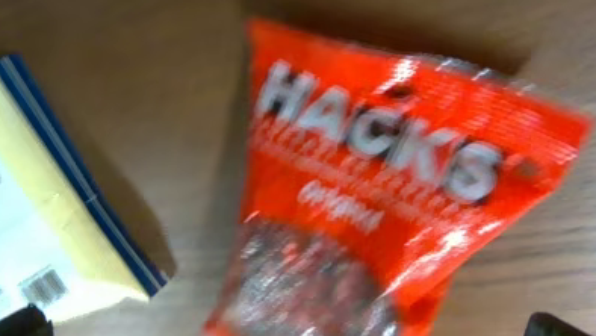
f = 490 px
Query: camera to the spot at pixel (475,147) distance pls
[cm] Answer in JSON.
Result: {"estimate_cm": 16.1}
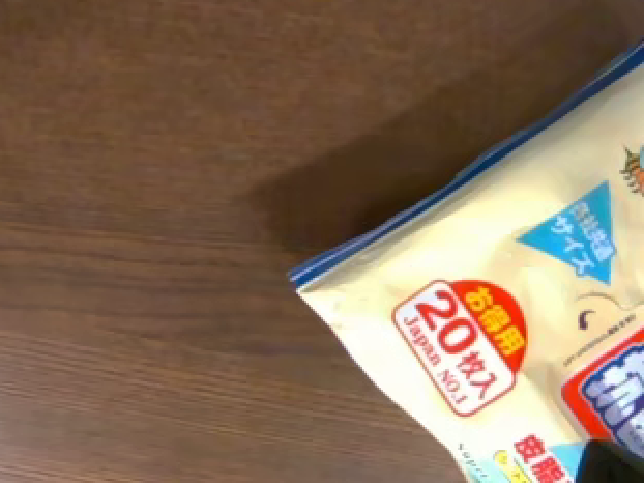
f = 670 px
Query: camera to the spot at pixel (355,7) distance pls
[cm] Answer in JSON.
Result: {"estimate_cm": 22.9}
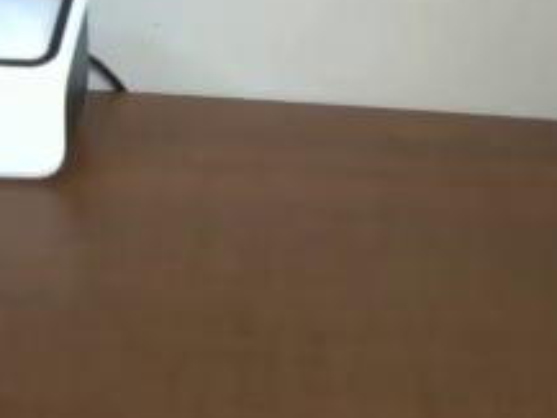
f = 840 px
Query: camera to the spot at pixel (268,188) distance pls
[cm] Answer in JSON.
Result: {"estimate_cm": 50.9}
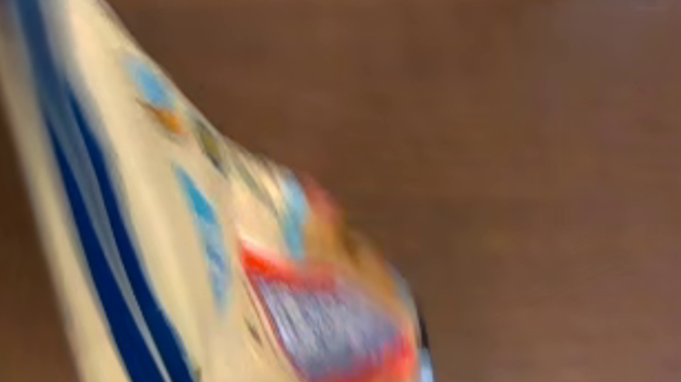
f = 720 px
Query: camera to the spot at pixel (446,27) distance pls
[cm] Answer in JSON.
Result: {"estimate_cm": 37.2}
